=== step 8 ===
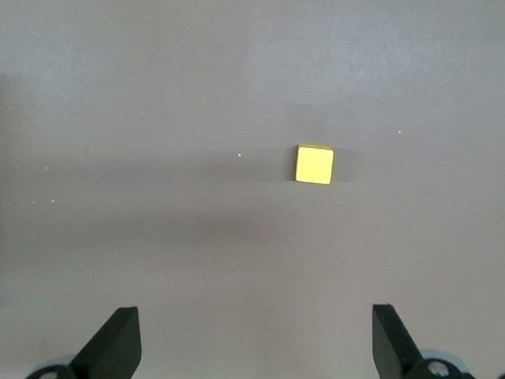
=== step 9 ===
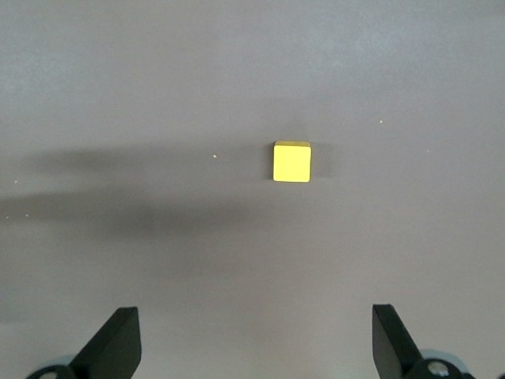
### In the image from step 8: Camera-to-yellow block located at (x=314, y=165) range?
55.7 cm

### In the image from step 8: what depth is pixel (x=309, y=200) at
61.9 cm

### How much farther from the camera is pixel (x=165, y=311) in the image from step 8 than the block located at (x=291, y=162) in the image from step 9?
16.1 cm

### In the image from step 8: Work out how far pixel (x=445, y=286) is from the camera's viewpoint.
62.5 cm

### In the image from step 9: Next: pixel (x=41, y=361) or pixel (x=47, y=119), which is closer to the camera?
pixel (x=47, y=119)

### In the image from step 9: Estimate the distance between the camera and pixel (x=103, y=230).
64.2 cm

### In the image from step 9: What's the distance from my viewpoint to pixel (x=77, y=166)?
61.8 cm

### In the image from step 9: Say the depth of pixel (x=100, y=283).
66.9 cm

